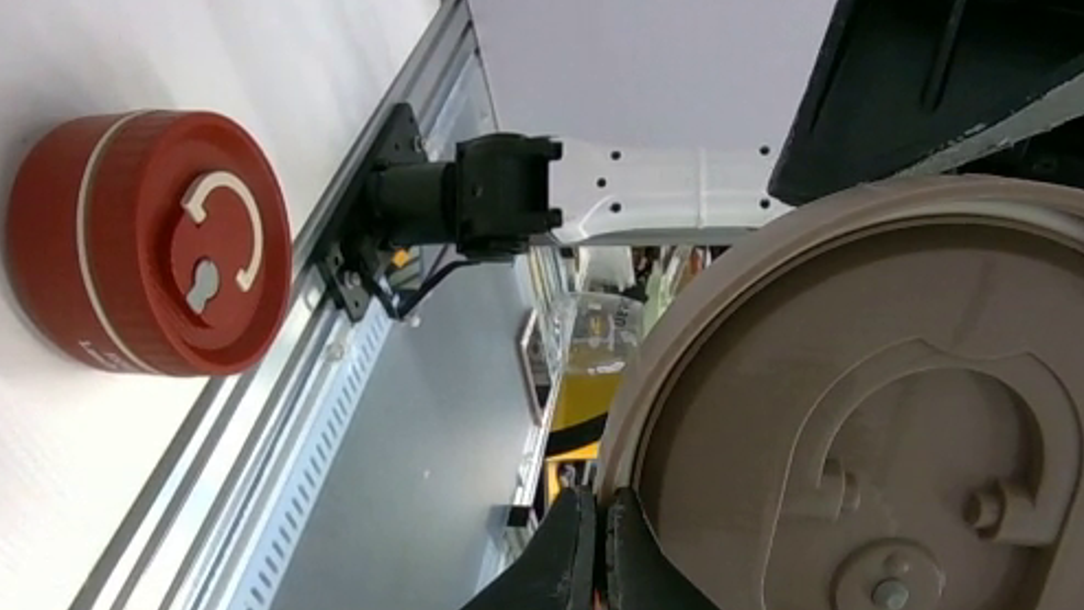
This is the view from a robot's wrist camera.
For the red lid at column 148, row 238, the width is 5 inches.
